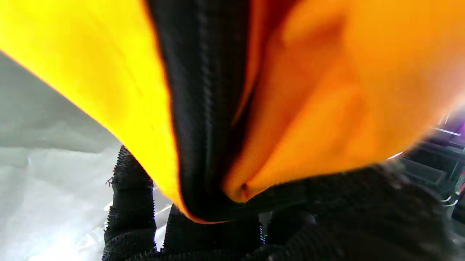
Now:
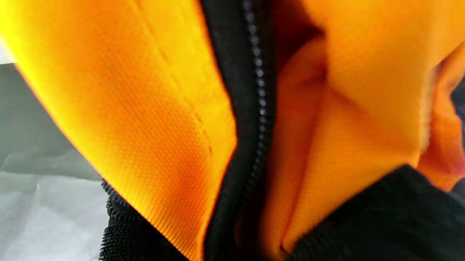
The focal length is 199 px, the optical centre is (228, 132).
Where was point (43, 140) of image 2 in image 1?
[27, 111]
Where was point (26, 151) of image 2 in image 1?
[11, 124]
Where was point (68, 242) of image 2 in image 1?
[70, 212]
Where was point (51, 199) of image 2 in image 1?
[46, 173]
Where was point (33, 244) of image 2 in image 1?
[34, 216]
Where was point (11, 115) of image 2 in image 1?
out of view
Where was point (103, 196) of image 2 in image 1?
[100, 167]
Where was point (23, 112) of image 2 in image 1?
[0, 81]
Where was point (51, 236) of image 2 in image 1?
[51, 207]
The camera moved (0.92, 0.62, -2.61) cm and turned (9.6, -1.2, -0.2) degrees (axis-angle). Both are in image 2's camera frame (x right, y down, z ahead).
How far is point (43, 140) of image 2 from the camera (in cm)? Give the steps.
In image 1: (27, 111)
Lens distortion: small
Corrected for the turn = (27, 111) rotated by (-9.6, 1.2, 0.2) degrees = (36, 144)
Shift in x = 36 - 43 = -7 px, too small to triangulate
Depth ≈ 44.4 cm
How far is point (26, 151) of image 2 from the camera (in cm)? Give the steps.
In image 1: (11, 124)
Lens distortion: too large to triangulate
Depth ≈ 42.6 cm
